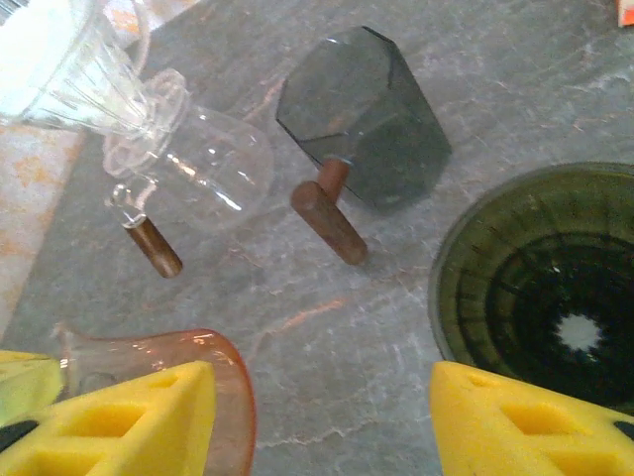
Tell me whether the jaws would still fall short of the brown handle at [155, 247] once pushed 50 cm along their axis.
nope

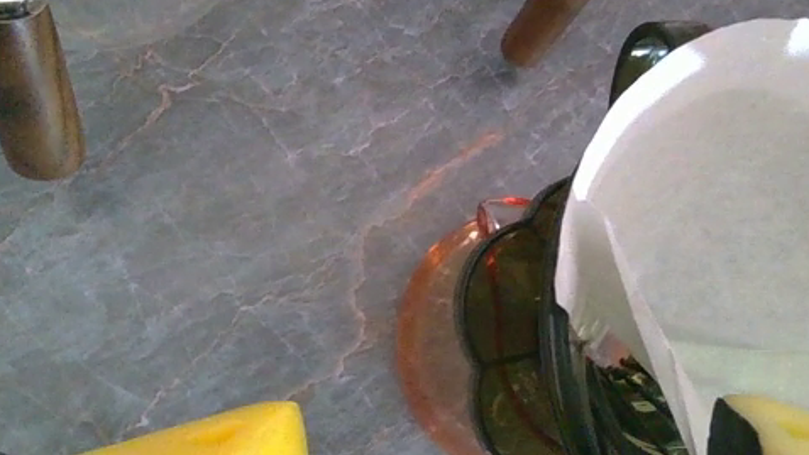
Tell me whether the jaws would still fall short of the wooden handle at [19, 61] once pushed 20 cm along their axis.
nope

